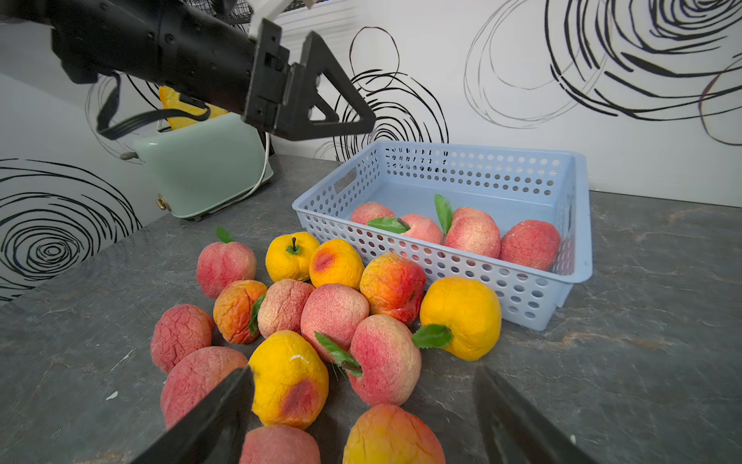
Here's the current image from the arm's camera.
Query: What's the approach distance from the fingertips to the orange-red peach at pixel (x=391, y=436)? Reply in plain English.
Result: Something like 1.1 inches.
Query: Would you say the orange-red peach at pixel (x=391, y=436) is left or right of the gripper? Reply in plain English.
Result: Should be right.
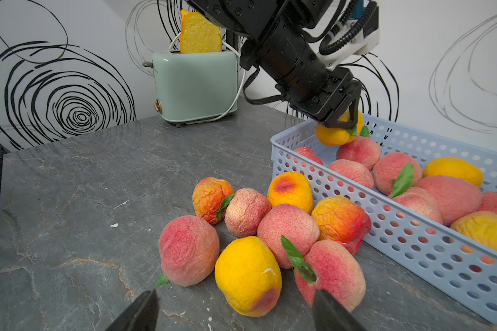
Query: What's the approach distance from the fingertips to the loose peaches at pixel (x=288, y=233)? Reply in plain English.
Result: Something like 4.6 inches.
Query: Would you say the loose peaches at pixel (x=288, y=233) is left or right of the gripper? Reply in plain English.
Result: Should be right.
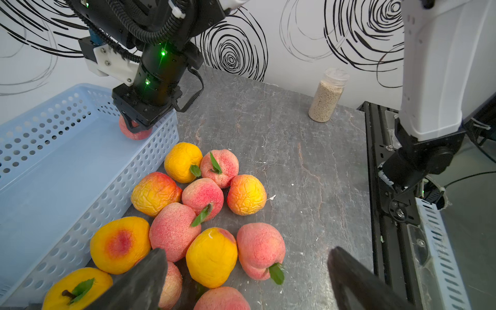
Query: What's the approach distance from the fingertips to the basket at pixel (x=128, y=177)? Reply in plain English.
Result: Something like 6.4 inches.
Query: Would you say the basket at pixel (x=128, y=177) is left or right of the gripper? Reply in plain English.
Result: Should be left.
